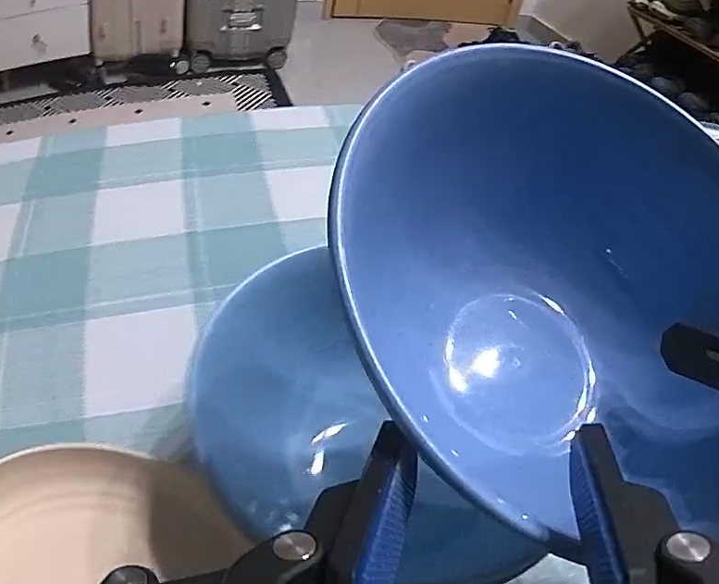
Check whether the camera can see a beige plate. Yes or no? Yes
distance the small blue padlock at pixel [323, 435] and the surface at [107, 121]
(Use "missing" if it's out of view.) missing
